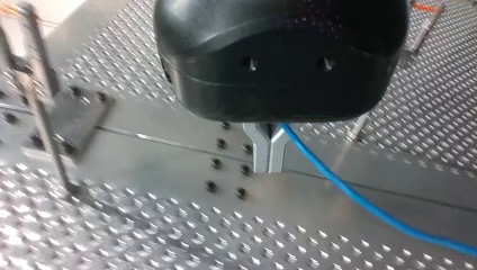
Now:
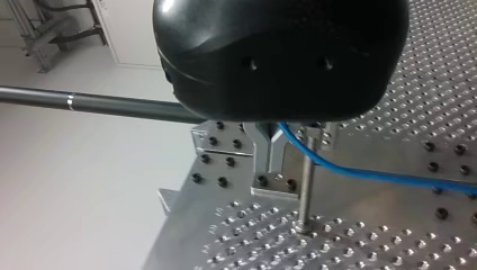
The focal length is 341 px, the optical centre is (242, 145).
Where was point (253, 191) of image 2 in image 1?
[23, 152]
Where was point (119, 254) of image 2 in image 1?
out of view
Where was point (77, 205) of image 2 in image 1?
out of view
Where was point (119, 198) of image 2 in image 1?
out of view
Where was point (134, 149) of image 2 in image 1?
out of view
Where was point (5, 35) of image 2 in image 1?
out of view
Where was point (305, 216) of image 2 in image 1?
[60, 180]
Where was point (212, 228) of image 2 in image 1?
out of view
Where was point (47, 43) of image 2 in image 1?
out of view
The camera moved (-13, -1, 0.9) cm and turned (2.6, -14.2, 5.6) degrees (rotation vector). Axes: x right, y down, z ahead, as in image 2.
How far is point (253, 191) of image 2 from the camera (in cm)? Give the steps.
Match in image 1: (23, 152)
Lens distortion: small
Without the rotation = (23, 152) rotated by (-2.6, 14.2, -5.6) degrees = (129, 181)
Parallax in x = 129 - 253 = -124 px
Pixels from centre = 129 - 242 = -113 px
Depth = (focal length * move right - pixels from centre * move ahead) / parallax = (341 * (-13) - (-113) * 0.9) / (-124) = (-4433 - (-101.7)) / (-124) = -4331.3 / (-124) = 34.9 cm
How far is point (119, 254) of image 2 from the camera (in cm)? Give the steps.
Match in image 1: out of view, so can't triangulate
Estimated depth: about 109.3 cm
